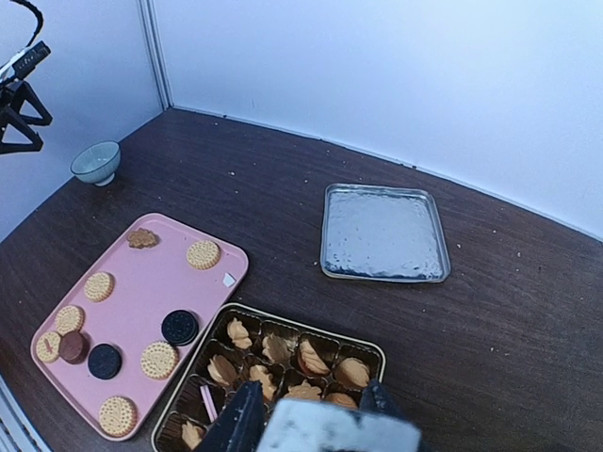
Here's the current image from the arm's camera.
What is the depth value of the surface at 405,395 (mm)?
308 mm

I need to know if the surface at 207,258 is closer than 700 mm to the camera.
yes

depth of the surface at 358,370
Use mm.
295 mm

